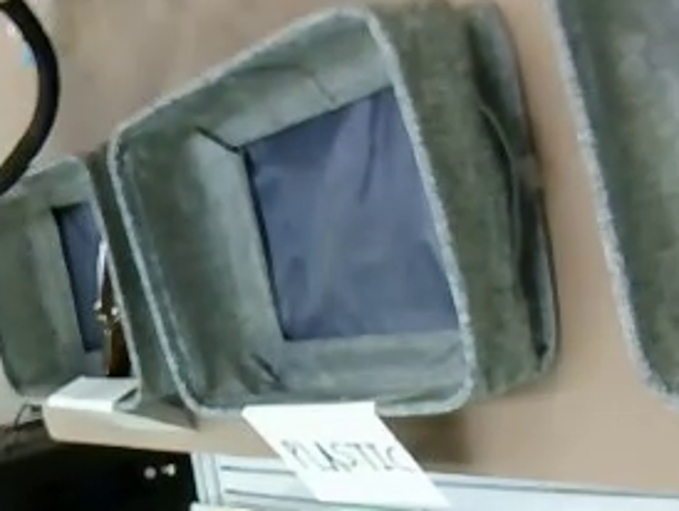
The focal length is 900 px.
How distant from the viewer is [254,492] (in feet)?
3.27

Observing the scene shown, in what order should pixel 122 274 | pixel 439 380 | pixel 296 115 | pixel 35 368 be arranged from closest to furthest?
pixel 439 380 → pixel 296 115 → pixel 122 274 → pixel 35 368

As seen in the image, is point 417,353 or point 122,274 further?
point 122,274

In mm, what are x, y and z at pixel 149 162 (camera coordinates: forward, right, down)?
(666, -140, -71)

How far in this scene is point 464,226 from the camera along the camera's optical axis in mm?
463

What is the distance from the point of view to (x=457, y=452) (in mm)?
586

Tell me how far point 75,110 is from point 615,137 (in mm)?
650

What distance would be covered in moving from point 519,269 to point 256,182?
25.8cm

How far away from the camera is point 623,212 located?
0.40 metres

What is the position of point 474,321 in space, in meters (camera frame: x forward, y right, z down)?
(0.461, 0.070, 0.033)

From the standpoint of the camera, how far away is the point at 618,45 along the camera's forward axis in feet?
1.33

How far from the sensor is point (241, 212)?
692mm

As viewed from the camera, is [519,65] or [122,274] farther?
[122,274]

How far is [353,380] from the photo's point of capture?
24.57 inches

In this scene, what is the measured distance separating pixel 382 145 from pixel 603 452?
0.24m

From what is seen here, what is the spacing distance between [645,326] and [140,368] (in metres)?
0.44

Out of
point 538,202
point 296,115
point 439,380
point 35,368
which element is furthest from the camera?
point 35,368

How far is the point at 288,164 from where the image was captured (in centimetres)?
65.9

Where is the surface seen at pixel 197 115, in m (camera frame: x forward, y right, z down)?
(0.640, -0.100, -0.102)

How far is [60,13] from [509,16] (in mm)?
559

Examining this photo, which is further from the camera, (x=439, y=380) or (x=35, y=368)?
(x=35, y=368)

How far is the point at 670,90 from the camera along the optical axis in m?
0.41

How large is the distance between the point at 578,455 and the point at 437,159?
19.7cm
